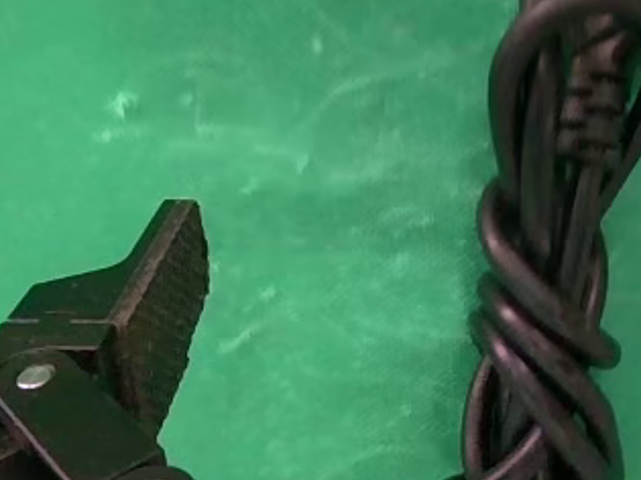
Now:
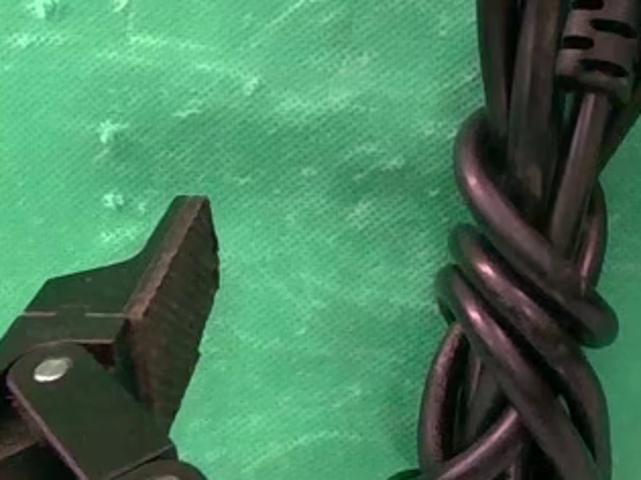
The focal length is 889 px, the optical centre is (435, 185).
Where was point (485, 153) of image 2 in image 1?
[501, 219]
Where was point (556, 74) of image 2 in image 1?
[557, 152]
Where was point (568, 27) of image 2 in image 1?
[565, 112]
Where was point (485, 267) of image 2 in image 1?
[506, 311]
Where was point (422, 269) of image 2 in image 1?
[455, 307]
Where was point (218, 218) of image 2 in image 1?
[280, 274]
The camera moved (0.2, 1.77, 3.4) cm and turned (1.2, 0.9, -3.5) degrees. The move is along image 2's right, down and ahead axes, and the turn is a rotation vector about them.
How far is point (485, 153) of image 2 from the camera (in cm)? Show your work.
Match in image 1: (501, 219)
Lens distortion: small
Corrected for the turn = (501, 219) rotated by (-1.2, -0.9, 3.5) degrees = (484, 241)
Disparity in y = 241 - 153 = 88 px
Pixels from centre = 241 - 185 = 56 px
Depth = (focal length · move down - pixels from centre · move ahead) / disparity = (889 · 1.77 - 56 · 3.4) / 88 = (1573.53 - 190.4) / 88 = 1383.13 / 88 = 15.7 cm
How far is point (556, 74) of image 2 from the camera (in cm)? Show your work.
Match in image 1: (557, 152)
Lens distortion: small
Corrected for the turn = (557, 152) rotated by (-1.2, -0.9, 3.5) degrees = (544, 178)
Disparity in y = 178 - 74 = 104 px
Pixels from centre = 178 - 185 = -7 px
Depth = (focal length · move down - pixels from centre · move ahead) / disparity = (889 · 1.77 - (-7) · 3.4) / 104 = (1573.53 - (-23.8)) / 104 = 1597.33 / 104 = 15.4 cm
